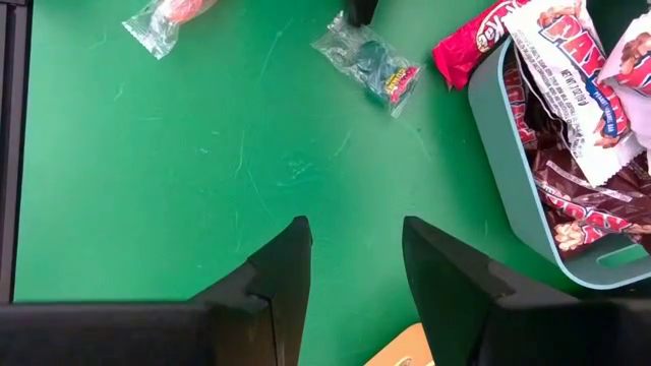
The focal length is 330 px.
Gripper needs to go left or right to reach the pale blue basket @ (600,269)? Right
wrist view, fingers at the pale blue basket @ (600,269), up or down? Down
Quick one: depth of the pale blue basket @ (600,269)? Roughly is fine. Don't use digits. Nineteen centimetres
